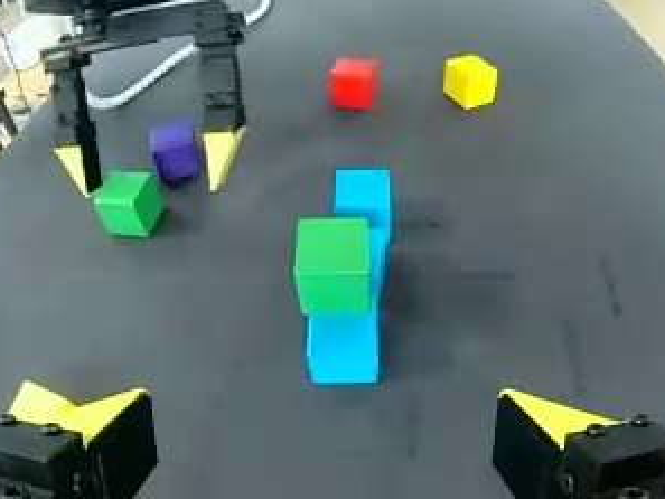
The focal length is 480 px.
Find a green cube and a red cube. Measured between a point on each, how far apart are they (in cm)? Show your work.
Green cube: at (334, 247), depth ~ 19.0 cm
Red cube: at (354, 74), depth ~ 34.4 cm
Offset in the image plane ~ 12.5 cm
Depth offset = 34.4 - 19.0 = 15.4 cm
Distance = sqrt(offset in the image plane**2 + depth offset**2) = sqrt(12.5**2 + 15.4**2) = 19.8 cm
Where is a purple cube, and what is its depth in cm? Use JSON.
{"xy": [175, 146], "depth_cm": 29.9}
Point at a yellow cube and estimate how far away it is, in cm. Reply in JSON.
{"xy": [469, 86], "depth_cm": 34.4}
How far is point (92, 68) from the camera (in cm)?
46.7
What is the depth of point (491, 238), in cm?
26.6
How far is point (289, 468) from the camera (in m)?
0.184
